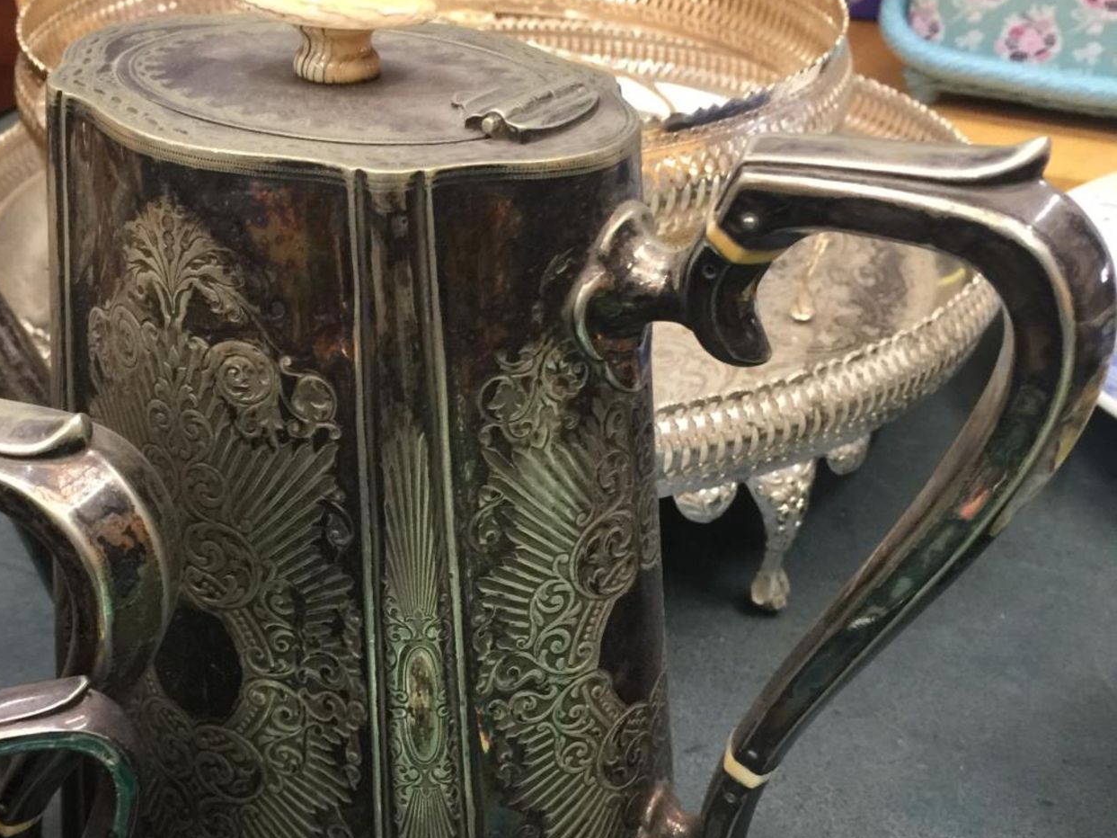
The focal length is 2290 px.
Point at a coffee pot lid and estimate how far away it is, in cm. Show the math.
Pixel: (336, 52)
Edges: (61, 62), (631, 109)
Size in pixels = sqrt((631 - 61)**2 + (109 - 62)**2) = 572 px
True size ~ 11.1 cm
Depth = focal length * true size / size in pixels = 2290 * 11.1 / 572 = 44.4 cm
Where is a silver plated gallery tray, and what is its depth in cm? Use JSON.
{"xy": [708, 407], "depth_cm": 60.6}
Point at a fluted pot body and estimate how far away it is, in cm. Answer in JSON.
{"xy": [379, 544], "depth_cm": 45.3}
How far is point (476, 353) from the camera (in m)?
0.438
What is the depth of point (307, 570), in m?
0.458
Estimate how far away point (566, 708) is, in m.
0.478
